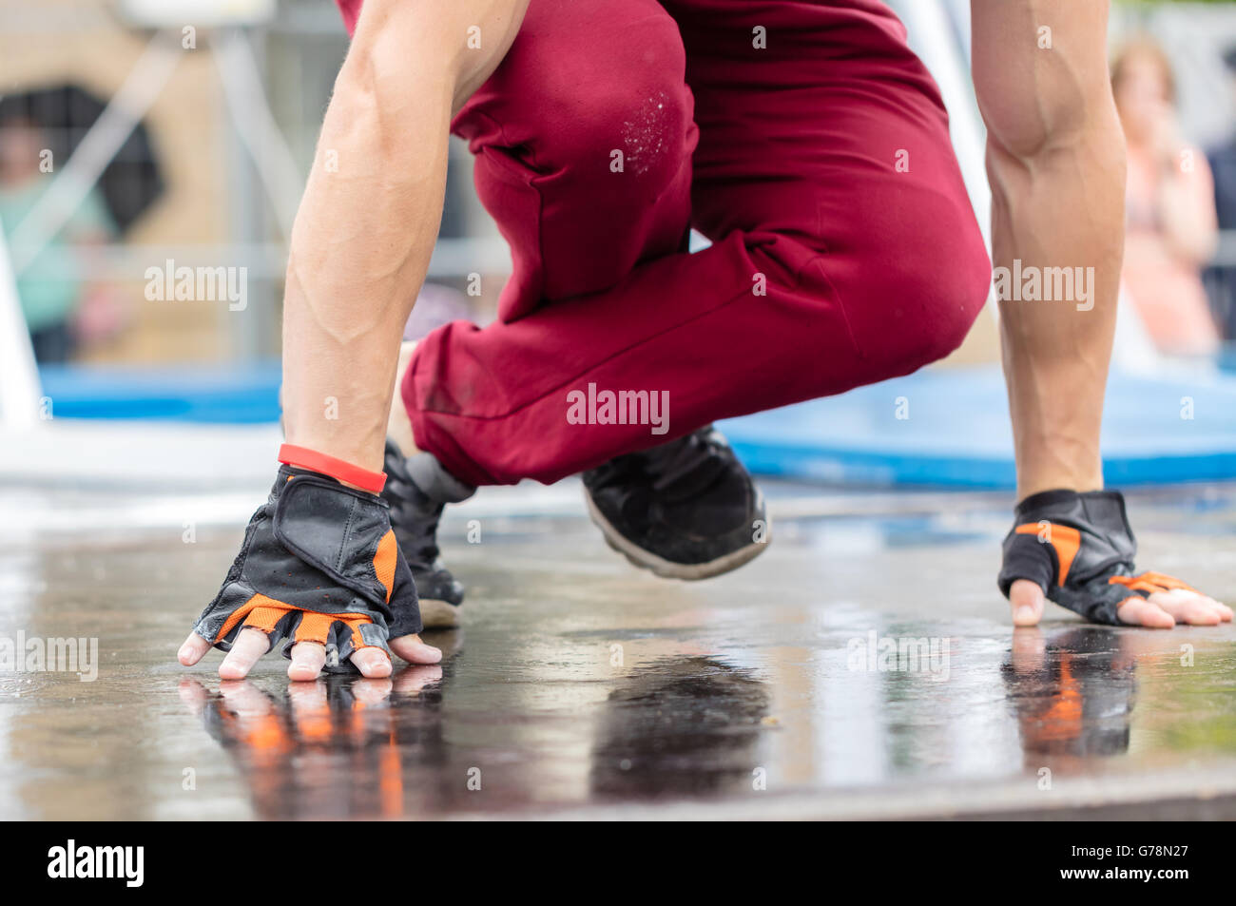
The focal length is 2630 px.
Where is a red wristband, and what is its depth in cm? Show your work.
Position in the image: (333, 468)
Endpoints: (280, 449), (384, 485)
Apparent size = √((384 − 280)² + (485 − 449)²) = 110 px
True size ≈ 7.2 cm
Distance = focal length × true size ÷ apparent size = 2630 × 7.2 ÷ 110 = 172.1 cm
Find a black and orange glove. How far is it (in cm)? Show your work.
Position in the image: (316, 572)
Endpoints: (202, 612), (404, 560)
Apparent size = √((404 − 202)² + (612 − 560)²) = 209 px
True size ≈ 13.5 cm
Distance = focal length × true size ÷ apparent size = 2630 × 13.5 ÷ 209 = 169.9 cm
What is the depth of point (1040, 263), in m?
2.021
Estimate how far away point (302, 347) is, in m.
1.703
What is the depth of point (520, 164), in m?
1.864
